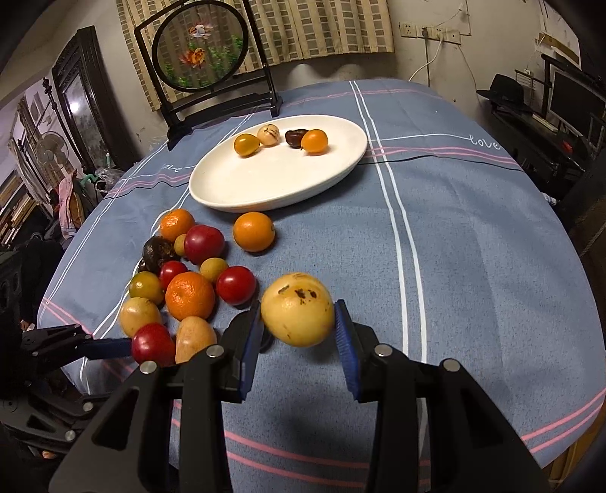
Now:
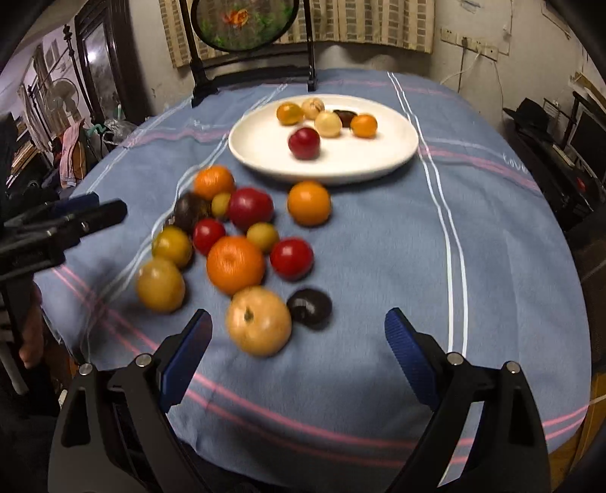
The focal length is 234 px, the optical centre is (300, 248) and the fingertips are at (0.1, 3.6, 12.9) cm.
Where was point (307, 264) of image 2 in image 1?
[250, 289]
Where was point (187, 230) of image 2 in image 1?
[155, 271]
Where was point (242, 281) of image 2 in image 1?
[190, 310]
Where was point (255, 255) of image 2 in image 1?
[204, 286]
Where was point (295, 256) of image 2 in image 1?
[237, 283]
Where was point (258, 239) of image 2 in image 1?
[207, 272]
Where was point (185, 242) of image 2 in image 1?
[157, 282]
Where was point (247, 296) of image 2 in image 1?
[182, 323]
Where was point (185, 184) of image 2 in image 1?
[156, 229]
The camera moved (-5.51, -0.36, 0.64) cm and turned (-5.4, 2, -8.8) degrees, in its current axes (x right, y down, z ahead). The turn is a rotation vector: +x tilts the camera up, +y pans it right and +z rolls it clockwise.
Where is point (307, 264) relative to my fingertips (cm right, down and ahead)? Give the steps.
Match in image 1: (250, 289)
Lens distortion: small
With the camera's turn undone = (250, 289) rotated by (5.4, -2, 8.8) degrees = (238, 258)
Shift in x = 238 - 307 = -69 px
Pixels from centre = 238 - 300 = -62 px
Depth = (focal length × move right - pixels from centre × move ahead) / shift = (234 × (-5.51) - (-62) × 0.64) / (-69) = (-1289.34 - (-39.68)) / (-69) = -1249.66 / (-69) = 18.1 cm
Right of the camera = (x - centre x) × depth / focal length = (307 - 300) × 18.1 / 234 = 0.5 cm
Down from the camera = (y - centre y) × depth / focal length = (264 - 248) × 18.1 / 234 = 1.2 cm
Offset = (right, down, depth) - fingertips = (0.5, 1.2, 18.1) - (0.1, 3.6, 12.9) = (0.4, -2.4, 5.2) cm
Would the fingertips close on that exact spot? no
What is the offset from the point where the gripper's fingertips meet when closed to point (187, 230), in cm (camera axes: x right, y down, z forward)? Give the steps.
Match in image 1: (155, 271)
Lens distortion: too large to triangulate
Depth ≈ 19.9 cm
Right of the camera ≈ -10.5 cm
Down from the camera ≈ -1.7 cm
Offset = (right, down, depth) - fingertips = (-10.5, -1.7, 19.9) - (0.1, 3.6, 12.9) = (-10.6, -5.3, 7.0) cm
Would the fingertips close on that exact spot? no
